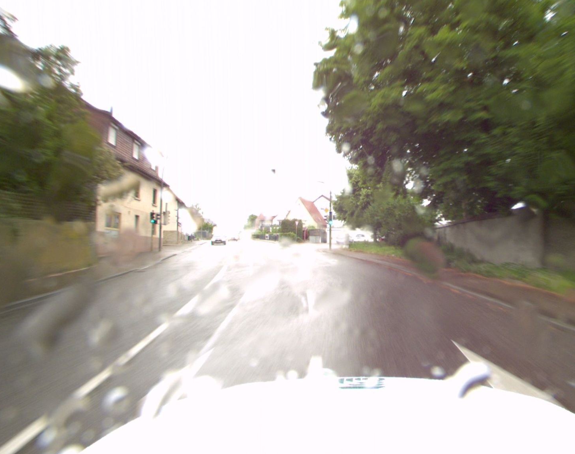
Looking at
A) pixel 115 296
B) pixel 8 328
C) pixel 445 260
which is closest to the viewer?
pixel 8 328

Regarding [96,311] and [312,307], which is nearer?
[312,307]

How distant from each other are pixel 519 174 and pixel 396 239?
54.3 ft

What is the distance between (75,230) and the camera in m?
17.8

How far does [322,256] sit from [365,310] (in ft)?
53.0

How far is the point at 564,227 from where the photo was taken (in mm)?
10020

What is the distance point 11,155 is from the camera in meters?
13.5

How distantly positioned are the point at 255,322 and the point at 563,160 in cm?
749

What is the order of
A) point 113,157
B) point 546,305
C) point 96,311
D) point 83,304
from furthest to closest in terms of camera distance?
1. point 113,157
2. point 83,304
3. point 96,311
4. point 546,305

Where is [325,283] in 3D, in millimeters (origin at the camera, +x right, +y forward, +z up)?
(1249, 11580, -1673)

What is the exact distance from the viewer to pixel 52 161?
52.3 ft

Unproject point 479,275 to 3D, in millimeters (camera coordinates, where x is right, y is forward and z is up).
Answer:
(6317, 11662, -1553)

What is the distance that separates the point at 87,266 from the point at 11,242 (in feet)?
17.3

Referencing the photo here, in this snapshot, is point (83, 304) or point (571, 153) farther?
point (83, 304)

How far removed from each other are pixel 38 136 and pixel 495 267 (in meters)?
16.6

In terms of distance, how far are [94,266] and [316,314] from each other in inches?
575

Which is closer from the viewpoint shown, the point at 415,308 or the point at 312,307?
the point at 415,308

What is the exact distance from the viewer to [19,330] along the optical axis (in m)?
7.20

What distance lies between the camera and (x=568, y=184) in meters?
8.07

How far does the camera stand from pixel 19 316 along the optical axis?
8.44 meters

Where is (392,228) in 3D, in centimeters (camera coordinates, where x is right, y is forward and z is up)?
(746, 2594, -11)

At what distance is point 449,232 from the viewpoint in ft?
74.1

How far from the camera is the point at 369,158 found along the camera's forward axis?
2085 centimetres
